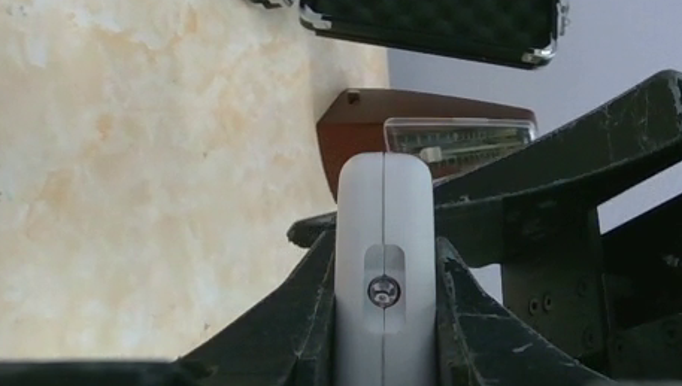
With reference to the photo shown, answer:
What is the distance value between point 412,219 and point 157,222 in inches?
12.55

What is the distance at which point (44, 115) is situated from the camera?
32.4cm

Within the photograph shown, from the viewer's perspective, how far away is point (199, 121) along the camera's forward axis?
44.4 cm

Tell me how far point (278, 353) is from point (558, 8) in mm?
502

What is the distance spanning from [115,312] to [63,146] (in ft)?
0.320

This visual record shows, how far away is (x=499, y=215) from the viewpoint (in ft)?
0.608

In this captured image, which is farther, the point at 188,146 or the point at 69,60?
the point at 188,146

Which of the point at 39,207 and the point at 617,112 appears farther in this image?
the point at 39,207

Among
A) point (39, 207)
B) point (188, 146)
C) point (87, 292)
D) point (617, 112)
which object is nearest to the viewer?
point (617, 112)

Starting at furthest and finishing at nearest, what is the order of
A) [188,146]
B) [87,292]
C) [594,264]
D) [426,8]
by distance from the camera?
[426,8] > [188,146] > [87,292] > [594,264]

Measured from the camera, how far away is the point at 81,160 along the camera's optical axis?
34.7 cm

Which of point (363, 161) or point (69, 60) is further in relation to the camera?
point (69, 60)

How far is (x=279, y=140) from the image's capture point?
552 mm

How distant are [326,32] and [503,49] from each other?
5.67 inches

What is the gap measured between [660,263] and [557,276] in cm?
3.0

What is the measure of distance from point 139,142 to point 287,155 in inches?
7.49

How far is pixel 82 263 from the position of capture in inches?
13.64

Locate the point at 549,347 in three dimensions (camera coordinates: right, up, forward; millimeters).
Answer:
(29, -21, 88)

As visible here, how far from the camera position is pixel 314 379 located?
83mm

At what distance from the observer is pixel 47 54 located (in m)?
0.325

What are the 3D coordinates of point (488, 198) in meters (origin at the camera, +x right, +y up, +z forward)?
(0.041, -0.002, 0.177)

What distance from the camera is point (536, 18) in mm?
518

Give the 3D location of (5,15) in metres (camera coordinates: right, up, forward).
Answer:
(-0.155, 0.082, 0.303)
